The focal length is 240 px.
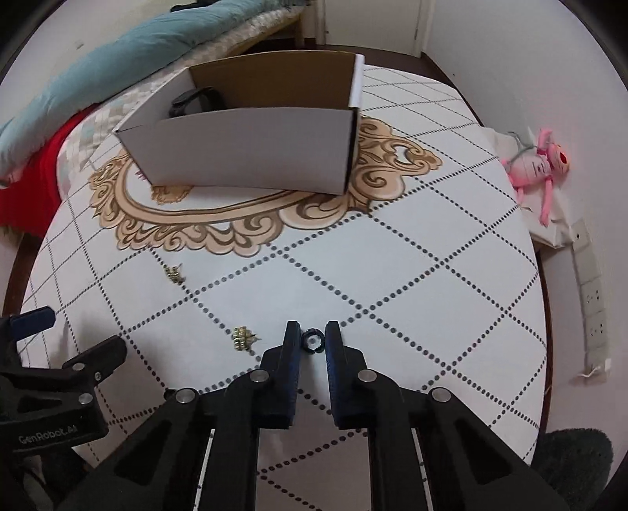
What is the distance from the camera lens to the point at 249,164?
0.148m

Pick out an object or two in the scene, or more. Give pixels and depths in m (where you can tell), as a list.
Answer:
- small black ring (312, 340)
- open white cardboard box (251, 151): 0.137 m
- pink plush toy (538, 165)

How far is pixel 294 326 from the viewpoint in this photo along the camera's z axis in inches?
4.67

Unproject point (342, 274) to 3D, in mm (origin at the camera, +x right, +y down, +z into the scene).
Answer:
(18, 4, 142)

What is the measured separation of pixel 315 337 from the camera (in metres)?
0.127

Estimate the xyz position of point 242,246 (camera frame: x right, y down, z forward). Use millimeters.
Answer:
(-45, -13, 151)

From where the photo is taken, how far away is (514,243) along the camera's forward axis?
0.147 m

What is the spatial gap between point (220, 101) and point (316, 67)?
10.5 cm

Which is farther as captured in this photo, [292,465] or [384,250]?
[384,250]

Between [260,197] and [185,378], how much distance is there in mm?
131

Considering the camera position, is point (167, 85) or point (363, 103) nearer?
point (167, 85)

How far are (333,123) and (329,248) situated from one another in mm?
74

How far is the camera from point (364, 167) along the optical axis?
6.98 inches

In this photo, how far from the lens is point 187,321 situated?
13.2 centimetres

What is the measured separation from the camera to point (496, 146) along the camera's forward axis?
539 mm

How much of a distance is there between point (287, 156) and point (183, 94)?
13.7 centimetres

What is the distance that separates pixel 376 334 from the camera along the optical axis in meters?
0.127

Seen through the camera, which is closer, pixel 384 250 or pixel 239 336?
pixel 239 336
